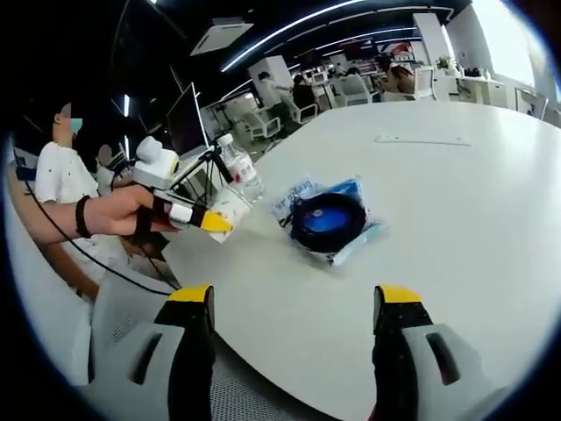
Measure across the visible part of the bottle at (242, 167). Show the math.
Physical size ~ 5.8 cm
Opposite edges: (230, 173), (253, 162)
Size in the image = sqrt((253 - 230)**2 + (173 - 162)**2) = 25 px
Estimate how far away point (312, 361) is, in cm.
14.0
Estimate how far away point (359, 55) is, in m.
2.233
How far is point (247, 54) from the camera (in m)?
3.967
